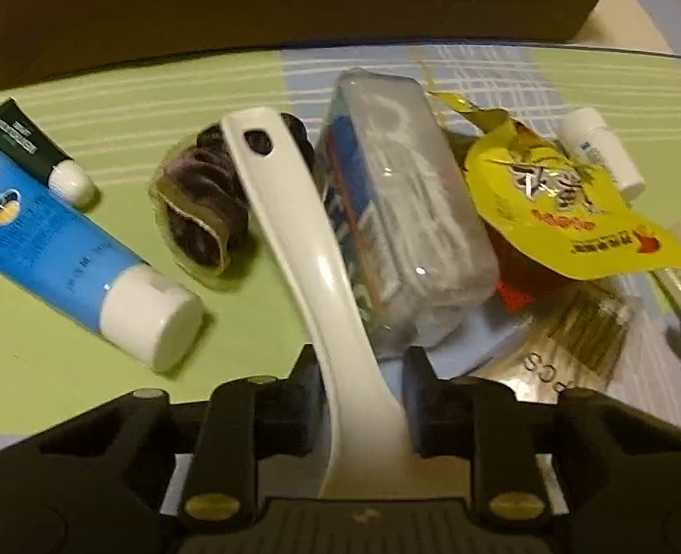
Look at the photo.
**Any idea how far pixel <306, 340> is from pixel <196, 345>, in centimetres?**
Approximately 3.8 cm

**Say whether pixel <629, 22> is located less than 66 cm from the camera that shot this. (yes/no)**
Yes

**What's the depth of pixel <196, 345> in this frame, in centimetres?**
Approximately 17.4 cm

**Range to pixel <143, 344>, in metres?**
Approximately 0.146 m

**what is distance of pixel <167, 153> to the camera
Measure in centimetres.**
Approximately 20.4 cm

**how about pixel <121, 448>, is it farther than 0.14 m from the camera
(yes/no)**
No

